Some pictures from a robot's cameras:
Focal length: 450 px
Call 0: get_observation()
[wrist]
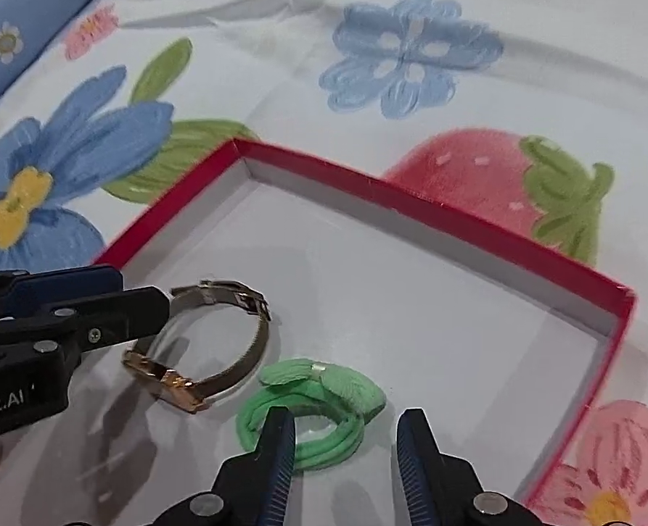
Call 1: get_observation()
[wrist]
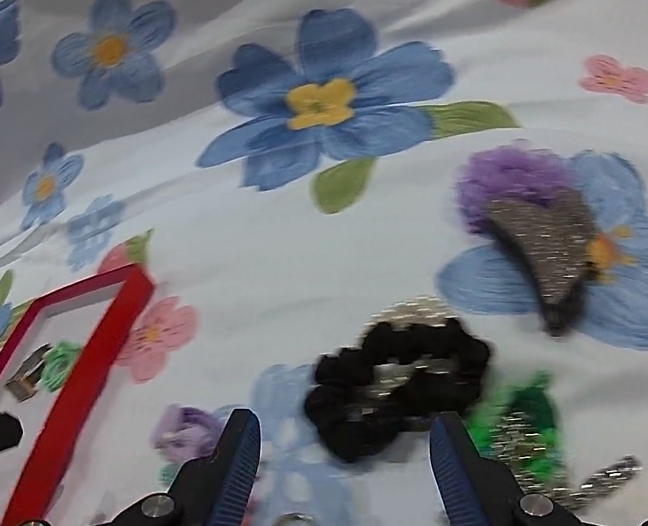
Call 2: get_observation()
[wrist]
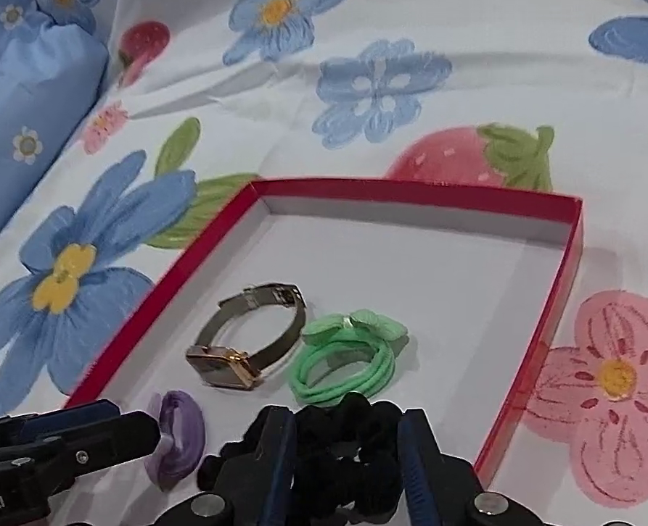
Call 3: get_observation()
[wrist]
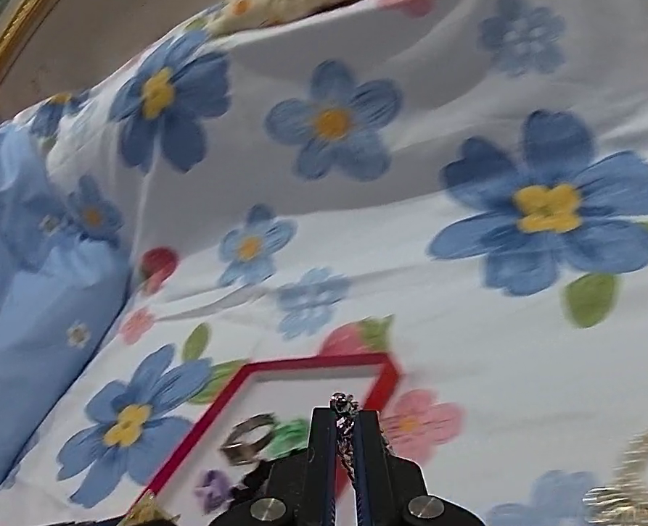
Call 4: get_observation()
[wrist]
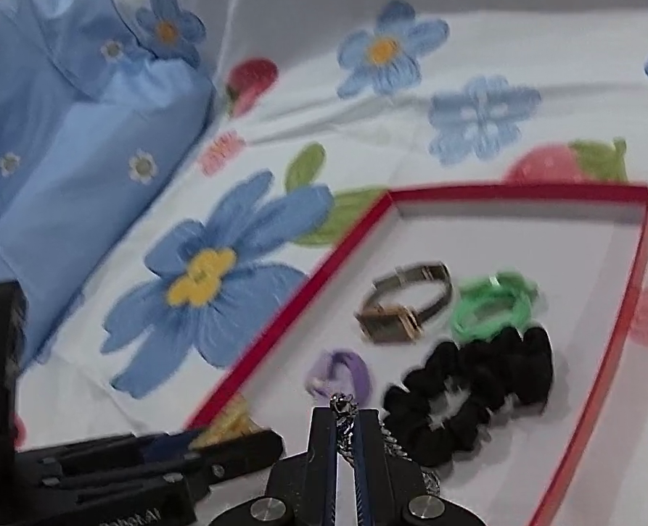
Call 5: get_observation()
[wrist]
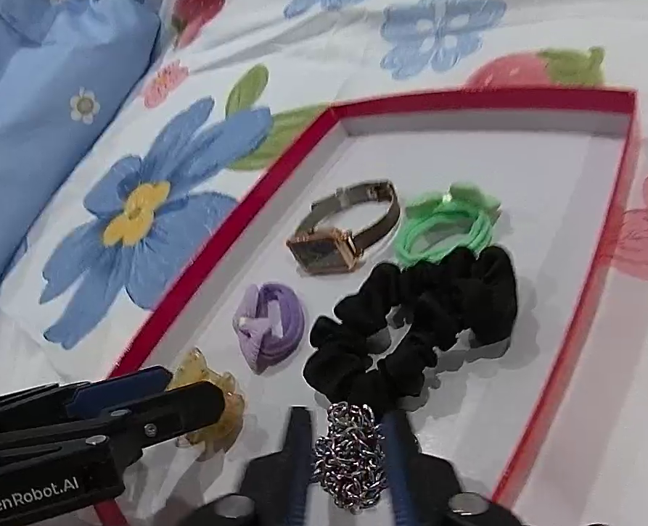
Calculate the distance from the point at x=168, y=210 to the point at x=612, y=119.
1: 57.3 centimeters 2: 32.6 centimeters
2
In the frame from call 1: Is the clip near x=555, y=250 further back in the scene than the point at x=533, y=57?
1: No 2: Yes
1
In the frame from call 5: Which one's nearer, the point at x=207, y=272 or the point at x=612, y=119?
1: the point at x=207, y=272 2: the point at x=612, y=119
2
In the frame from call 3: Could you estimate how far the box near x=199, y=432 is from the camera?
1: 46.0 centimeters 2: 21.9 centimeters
1
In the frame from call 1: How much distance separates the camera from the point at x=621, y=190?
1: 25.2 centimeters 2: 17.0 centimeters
1
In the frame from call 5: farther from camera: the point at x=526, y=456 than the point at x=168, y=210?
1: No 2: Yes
1
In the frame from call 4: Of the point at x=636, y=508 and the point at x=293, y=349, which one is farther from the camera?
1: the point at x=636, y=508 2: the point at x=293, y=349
2
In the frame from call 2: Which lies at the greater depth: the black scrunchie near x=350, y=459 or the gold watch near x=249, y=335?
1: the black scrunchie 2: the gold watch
2
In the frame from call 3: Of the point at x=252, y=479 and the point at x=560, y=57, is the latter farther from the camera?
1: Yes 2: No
1
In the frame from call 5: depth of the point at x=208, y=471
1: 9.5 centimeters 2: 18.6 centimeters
2
